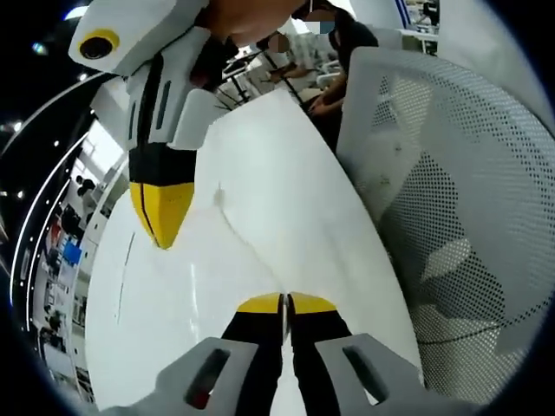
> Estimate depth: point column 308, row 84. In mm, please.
1512 mm.
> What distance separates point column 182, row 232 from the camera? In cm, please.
31.6 cm.
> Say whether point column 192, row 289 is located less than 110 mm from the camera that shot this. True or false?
False.
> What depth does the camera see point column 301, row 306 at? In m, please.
0.089 m.
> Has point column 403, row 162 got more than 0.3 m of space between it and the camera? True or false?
False.
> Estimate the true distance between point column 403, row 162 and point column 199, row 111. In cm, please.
18.5 cm.
